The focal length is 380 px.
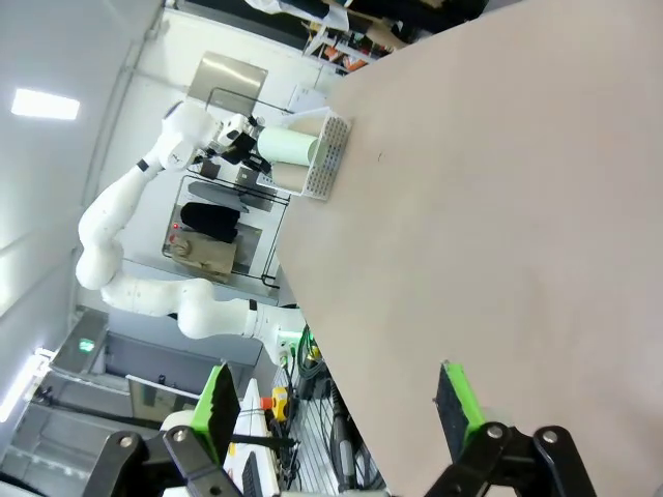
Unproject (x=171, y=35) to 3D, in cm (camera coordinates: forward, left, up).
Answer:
(334.7, 177.5, 248.7)

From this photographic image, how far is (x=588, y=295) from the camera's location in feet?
0.756

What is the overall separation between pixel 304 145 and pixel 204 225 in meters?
3.436

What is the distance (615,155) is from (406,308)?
0.295m

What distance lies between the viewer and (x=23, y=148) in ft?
6.336

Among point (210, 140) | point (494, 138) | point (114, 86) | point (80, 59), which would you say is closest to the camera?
point (494, 138)

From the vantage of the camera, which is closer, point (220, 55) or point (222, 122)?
point (222, 122)

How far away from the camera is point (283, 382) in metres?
1.265

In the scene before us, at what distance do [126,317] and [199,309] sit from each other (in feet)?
13.065

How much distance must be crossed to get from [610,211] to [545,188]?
7.5cm

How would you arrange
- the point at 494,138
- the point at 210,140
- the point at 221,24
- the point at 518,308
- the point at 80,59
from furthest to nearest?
the point at 221,24, the point at 80,59, the point at 210,140, the point at 494,138, the point at 518,308

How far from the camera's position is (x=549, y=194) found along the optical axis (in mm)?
287

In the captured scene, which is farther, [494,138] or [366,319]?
[366,319]

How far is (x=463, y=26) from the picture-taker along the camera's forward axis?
47.1cm

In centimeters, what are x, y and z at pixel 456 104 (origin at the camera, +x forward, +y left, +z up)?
(45.4, -16.4, 21.0)

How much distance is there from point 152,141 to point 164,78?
0.719 m

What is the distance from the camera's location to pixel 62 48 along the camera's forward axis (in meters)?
1.884

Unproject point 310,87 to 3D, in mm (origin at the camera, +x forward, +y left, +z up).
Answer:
(3869, 253, 1934)

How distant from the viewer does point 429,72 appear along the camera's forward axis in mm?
540

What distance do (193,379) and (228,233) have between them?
225.5 centimetres

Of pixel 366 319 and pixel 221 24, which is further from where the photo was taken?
pixel 221 24

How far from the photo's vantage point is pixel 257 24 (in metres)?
3.531

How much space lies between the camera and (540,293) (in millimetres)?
274
